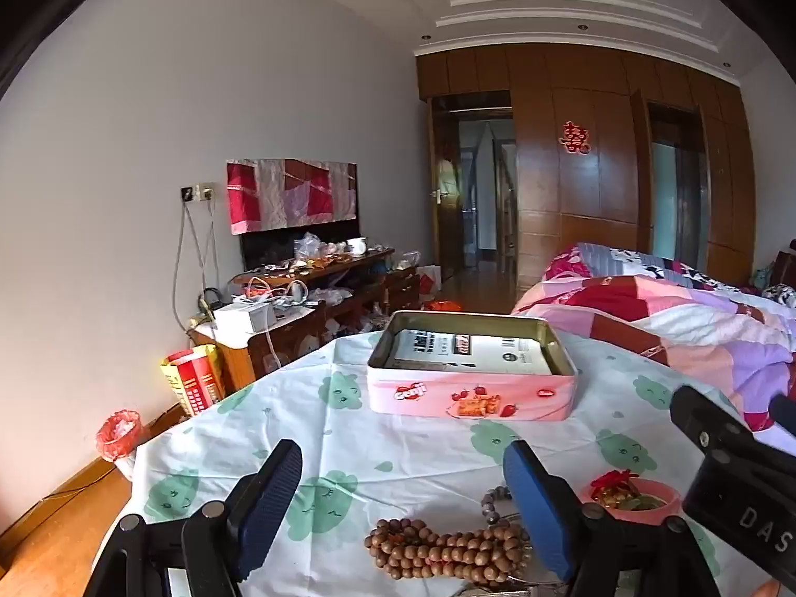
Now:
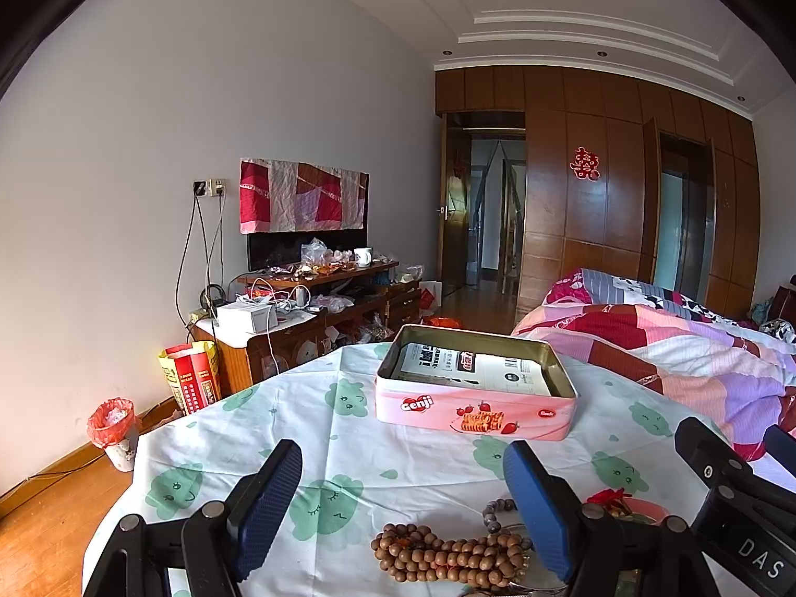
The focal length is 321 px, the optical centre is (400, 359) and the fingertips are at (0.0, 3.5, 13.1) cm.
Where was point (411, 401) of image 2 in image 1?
[404, 389]
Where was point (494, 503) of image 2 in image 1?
[493, 492]
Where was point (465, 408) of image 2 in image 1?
[460, 393]
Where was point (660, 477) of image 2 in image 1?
[669, 454]
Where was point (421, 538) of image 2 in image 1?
[415, 533]
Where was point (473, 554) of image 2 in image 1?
[468, 549]
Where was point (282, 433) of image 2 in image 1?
[277, 432]
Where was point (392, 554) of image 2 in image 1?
[384, 551]
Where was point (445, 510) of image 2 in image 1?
[442, 501]
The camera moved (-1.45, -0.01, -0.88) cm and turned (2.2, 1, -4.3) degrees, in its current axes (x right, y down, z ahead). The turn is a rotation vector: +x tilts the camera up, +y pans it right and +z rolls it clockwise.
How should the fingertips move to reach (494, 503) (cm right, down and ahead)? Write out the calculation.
Match in image 1: (493, 492)
Lens distortion: too large to triangulate
Depth by eye: about 20.6 cm
Right of the camera: about 6.7 cm
Down from the camera: about 10.3 cm
From the fingertips = (right, down, depth) - fingertips = (6.7, 10.3, 20.6) - (0.0, 3.5, 13.1) = (6.7, 6.8, 7.5) cm
Would closing now pinch that exact spot? no
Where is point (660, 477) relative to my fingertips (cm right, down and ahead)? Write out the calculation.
Match in image 1: (669, 454)
Lens distortion: too large to triangulate
Depth by eye: about 21.0 cm
Right of the camera: about 24.2 cm
Down from the camera: about 11.1 cm
From the fingertips = (right, down, depth) - fingertips = (24.2, 11.1, 21.0) - (0.0, 3.5, 13.1) = (24.2, 7.6, 7.9) cm
Would closing now pinch that exact spot? no
